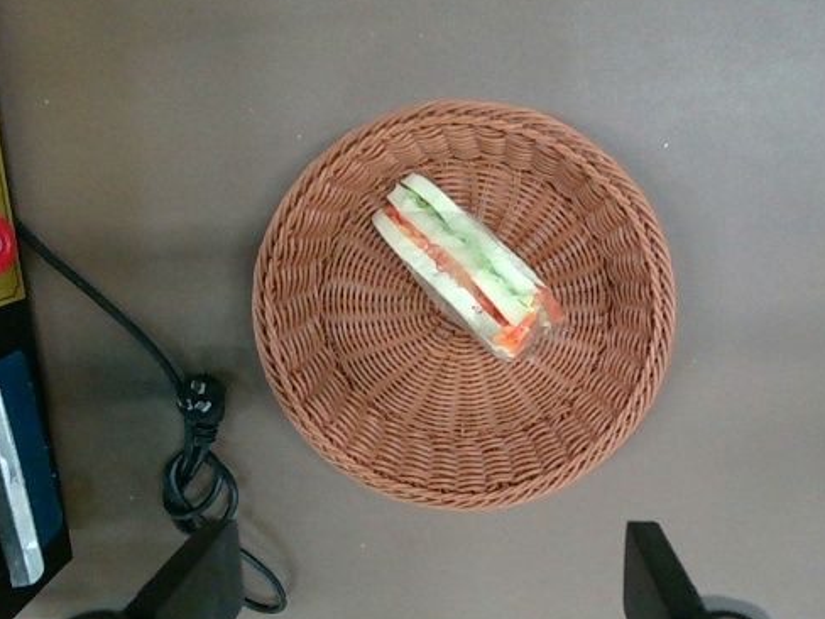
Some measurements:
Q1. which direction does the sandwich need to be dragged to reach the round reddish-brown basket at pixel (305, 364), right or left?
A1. left

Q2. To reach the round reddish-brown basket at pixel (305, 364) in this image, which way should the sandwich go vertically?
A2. down

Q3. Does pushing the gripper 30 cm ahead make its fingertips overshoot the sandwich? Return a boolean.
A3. true

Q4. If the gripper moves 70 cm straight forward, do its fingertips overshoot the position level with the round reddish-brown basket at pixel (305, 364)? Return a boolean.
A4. true

